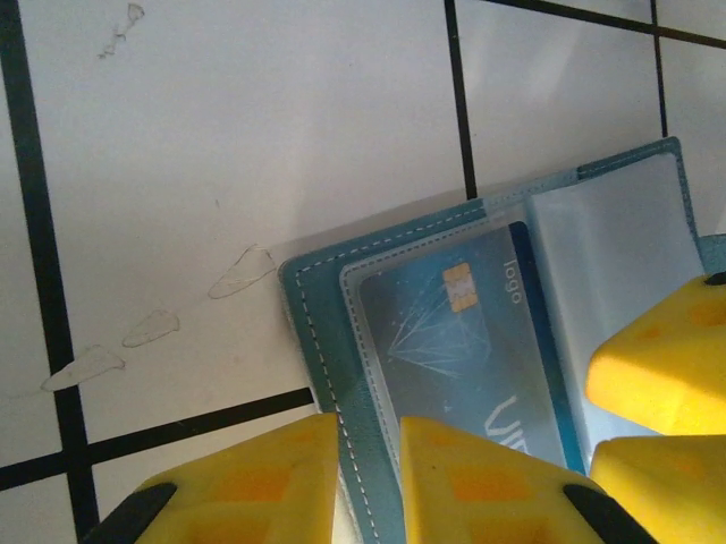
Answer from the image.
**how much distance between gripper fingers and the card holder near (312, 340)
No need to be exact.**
1 in

